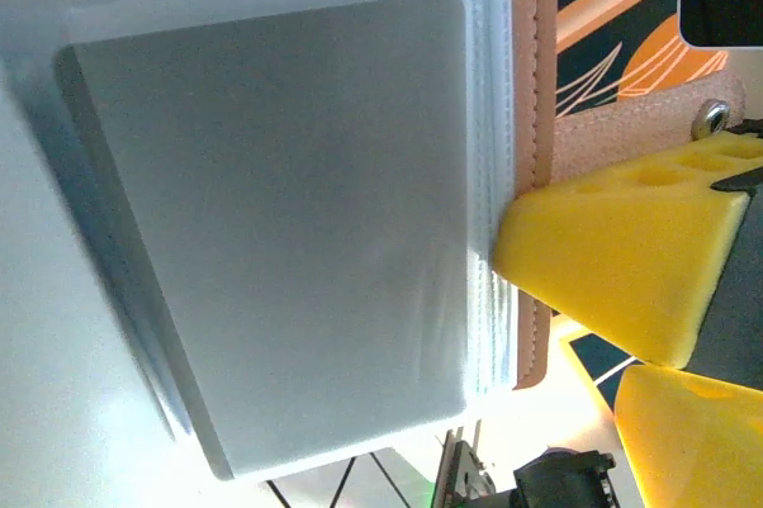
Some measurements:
**Question:** Looking down the gripper's axis, how far ahead of the tips is the silver snap located at column 710, row 122, in centimetres? Roughly is fine.
**Answer:** 4 cm.

**Question:** Right or left: which way to slide the gripper toward the silver snap located at column 710, row 122?
**Answer:** Right.

**Question:** From the hand camera, give the silver snap located at column 710, row 122's vertical offset from the gripper centerline. Report lengths in centimetres. Roughly is fine.
**Answer:** 4 cm up.

